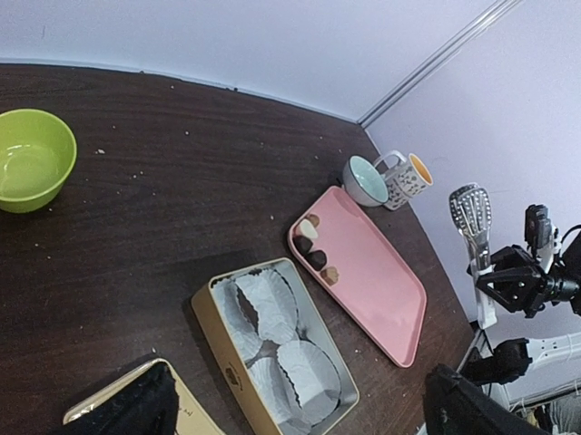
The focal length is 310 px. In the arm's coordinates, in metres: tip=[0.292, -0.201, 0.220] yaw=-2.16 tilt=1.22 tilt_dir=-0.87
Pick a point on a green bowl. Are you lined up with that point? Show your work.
Green bowl: at (37, 142)
Spot straight below the gripper: (160, 406)
Error right in the picture ≈ -0.217 m
Error up in the picture ≈ 0.198 m
Picture right, in the arm's axes = (cos(yaw), sin(yaw)) = (cos(-2.16), sin(-2.16)) = (-0.556, -0.831)
Picture up, in the arm's axes = (-sin(yaw), cos(yaw)) = (0.831, -0.556)
Move = error right · picture right + error up · picture up = -0.217 · (-0.556, -0.831) + 0.198 · (0.831, -0.556) = (0.285, 0.070) m
Goal = tip + move = (0.292, -0.201) + (0.285, 0.070) = (0.577, -0.131) m
Length of the move = √(0.285² + 0.070²) = 0.293 m
Lined up (within 0.02 m)? 0.293 ≥ 0.02, so no
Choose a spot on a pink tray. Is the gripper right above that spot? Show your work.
Pink tray: at (378, 289)
Spot straight below the gripper: (160, 406)
Error right in the picture ≈ 0.322 m
Error up in the picture ≈ 0.231 m
Picture right, in the arm's axes = (cos(yaw), sin(yaw)) = (cos(-2.16), sin(-2.16)) = (-0.556, -0.831)
Picture up, in the arm's axes = (-sin(yaw), cos(yaw)) = (0.831, -0.556)
Move = error right · picture right + error up · picture up = 0.322 · (-0.556, -0.831) + 0.231 · (0.831, -0.556) = (0.013, -0.396) m
Goal = tip + move = (0.292, -0.201) + (0.013, -0.396) = (0.305, -0.597) m
Length of the move = √(0.013² + (-0.396)²) = 0.396 m
Lined up (within 0.02 m)? 0.396 ≥ 0.02, so no
